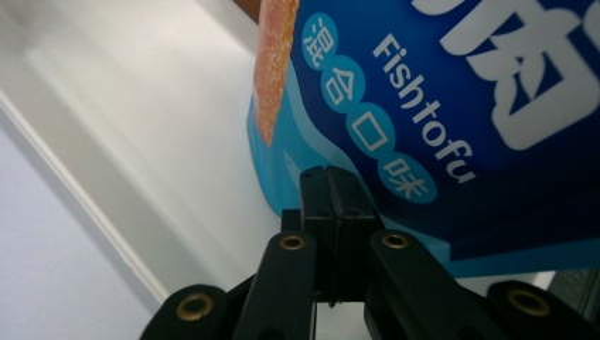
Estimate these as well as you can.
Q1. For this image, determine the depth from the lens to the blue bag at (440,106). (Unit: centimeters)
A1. From the lens, the blue bag at (440,106) is about 7.9 cm away.

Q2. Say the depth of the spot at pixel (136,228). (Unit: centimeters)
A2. In camera coordinates, the spot at pixel (136,228) has a depth of 15.7 cm.

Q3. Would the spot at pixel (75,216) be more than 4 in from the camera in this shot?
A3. Yep

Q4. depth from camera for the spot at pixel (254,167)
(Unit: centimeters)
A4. From the viewpoint of this photo, the spot at pixel (254,167) is 18.2 cm away.

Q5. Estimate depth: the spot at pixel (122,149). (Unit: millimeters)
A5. The z-distance from the camera to the spot at pixel (122,149) is 170 mm.

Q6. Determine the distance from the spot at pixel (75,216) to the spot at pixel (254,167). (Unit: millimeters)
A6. The real-world distance between the spot at pixel (75,216) and the spot at pixel (254,167) is approximately 94 mm.

